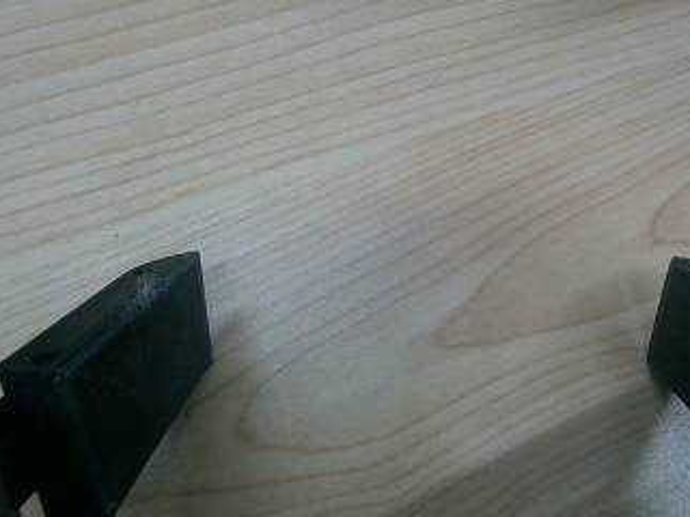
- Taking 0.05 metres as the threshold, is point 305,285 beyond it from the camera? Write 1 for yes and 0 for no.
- 1
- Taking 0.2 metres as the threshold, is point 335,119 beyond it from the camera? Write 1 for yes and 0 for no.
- 0
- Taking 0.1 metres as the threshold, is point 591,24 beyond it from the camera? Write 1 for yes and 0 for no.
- 1
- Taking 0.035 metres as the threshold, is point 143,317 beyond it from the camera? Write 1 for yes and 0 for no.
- 1
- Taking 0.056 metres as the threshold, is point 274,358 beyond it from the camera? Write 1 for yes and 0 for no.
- 1
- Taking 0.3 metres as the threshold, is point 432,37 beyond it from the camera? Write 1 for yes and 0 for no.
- 0
